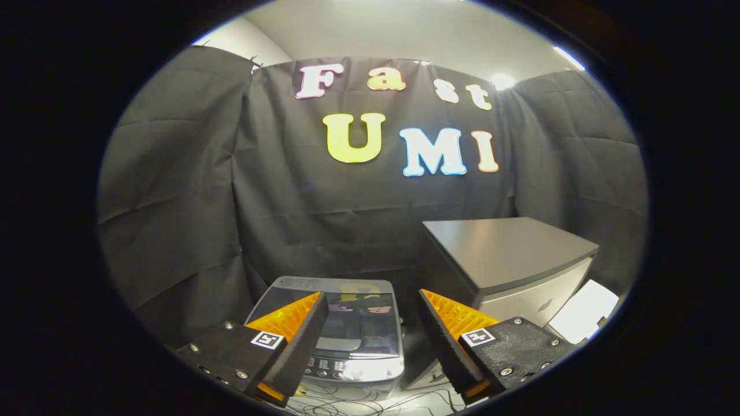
Of the pair pixel (x=222, y=247) and pixel (x=477, y=101), the one farther out is pixel (x=477, y=101).
The camera depth at pixel (x=252, y=230) is 31.0in.
The camera sees pixel (x=370, y=157) at a depth of 36.0in.
Pixel (x=386, y=151) appears at a camera distance of 36.2in.
Seen from the camera, pixel (x=248, y=266) lies at a depth of 31.1in.
The vector from pixel (x=252, y=230) to pixel (x=370, y=157) has a length of 28.5in.
From the viewpoint of this photo, pixel (x=347, y=121) is 34.6in away.
